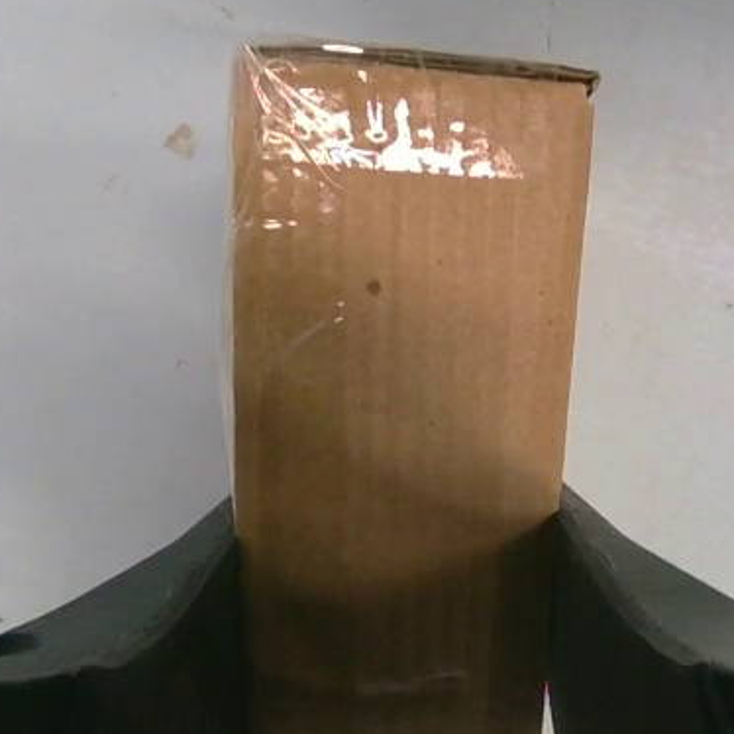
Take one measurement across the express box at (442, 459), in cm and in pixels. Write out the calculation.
True size: about 4.9 cm
Opposite edges: (231, 443), (561, 468)
Apparent size = sqrt((561 - 231)^2 + (468 - 443)^2) = 331 px
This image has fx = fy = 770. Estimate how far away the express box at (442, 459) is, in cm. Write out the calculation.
Depth = focal length * true size / apparent size = 770 * 4.9 / 331 = 11.4 cm
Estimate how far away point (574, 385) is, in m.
0.198
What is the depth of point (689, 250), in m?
0.188
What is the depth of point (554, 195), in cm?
10.9
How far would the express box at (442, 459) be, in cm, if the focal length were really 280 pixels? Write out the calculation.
Depth = focal length * true size / apparent size = 280 * 4.9 / 331 = 4.1 cm
